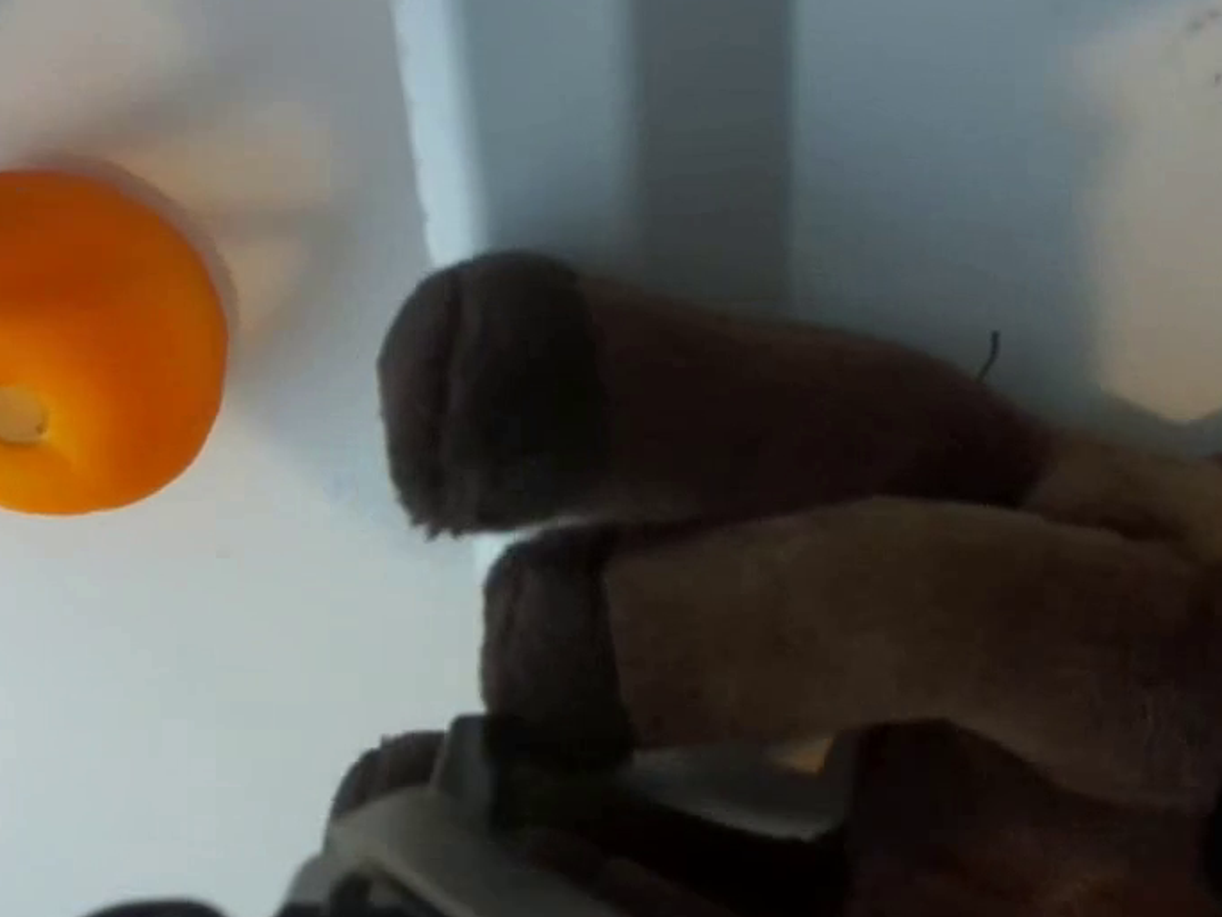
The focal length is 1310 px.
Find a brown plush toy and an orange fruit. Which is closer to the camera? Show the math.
Brown plush toy: pixel (935, 625), depth ≈ 13.6 cm
Orange fruit: pixel (40, 350), depth ≈ 27.1 cm
Comparison: 13.6 < 27.1
Answer: brown plush toy
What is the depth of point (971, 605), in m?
0.14
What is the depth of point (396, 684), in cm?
37.6
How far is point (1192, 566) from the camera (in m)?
0.15
